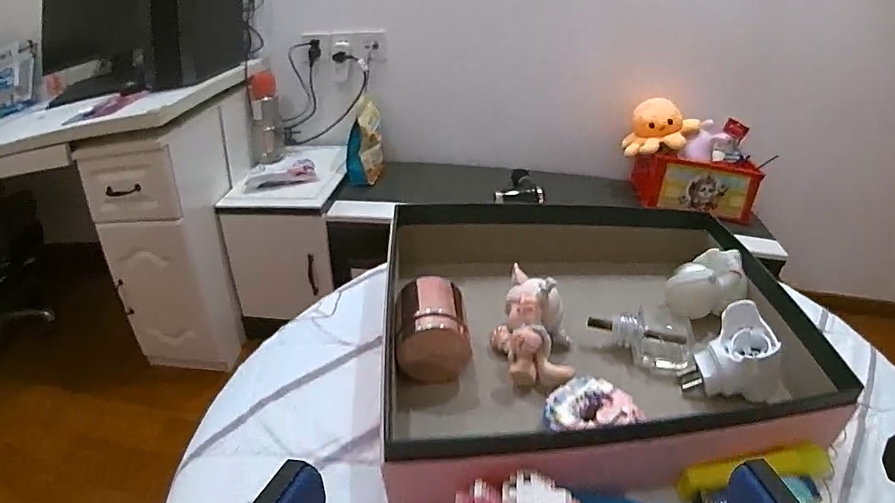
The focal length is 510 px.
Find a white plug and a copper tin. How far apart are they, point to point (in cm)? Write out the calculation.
White plug: at (741, 355), depth ≈ 30.4 cm
Copper tin: at (432, 329), depth ≈ 28.5 cm
Gap across the image ≈ 19.1 cm
Depth gap = 30.4 - 28.5 = 1.9 cm
Straight-line distance = √(gap across the image² + depth gap²) = √(19.1² + 1.9²) = 19.2 cm
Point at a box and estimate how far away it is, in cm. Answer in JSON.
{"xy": [617, 467], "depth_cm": 24.2}
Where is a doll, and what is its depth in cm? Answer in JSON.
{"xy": [534, 322], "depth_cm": 31.4}
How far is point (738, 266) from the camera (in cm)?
38.2
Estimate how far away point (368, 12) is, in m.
1.15
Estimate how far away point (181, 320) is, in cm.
109.5
